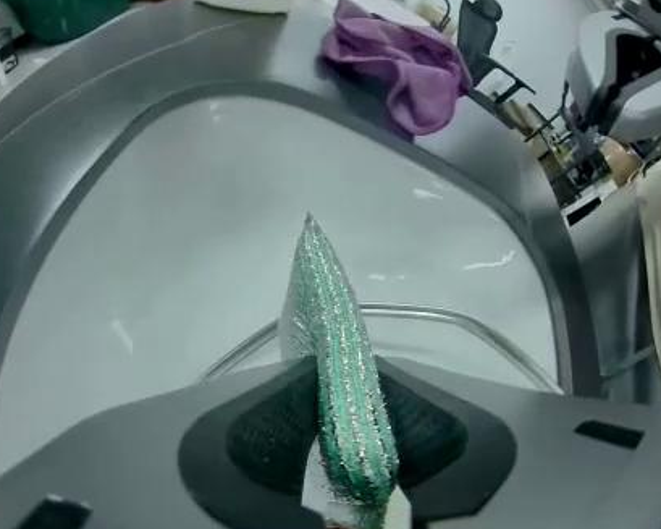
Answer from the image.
Input: Please verify whether the lens is less than 200 millimeters from the point at (151,225). Write 1 for yes and 0 for no.
Output: 1
Input: From where the camera sits, does the point at (261,73) lie nearer than the point at (484,89)? Write 1 for yes and 0 for no.
Output: 1
Input: For this image, is the point at (164,154) less than 52 millimeters away from the camera? Write 1 for yes and 0 for no.
Output: 0
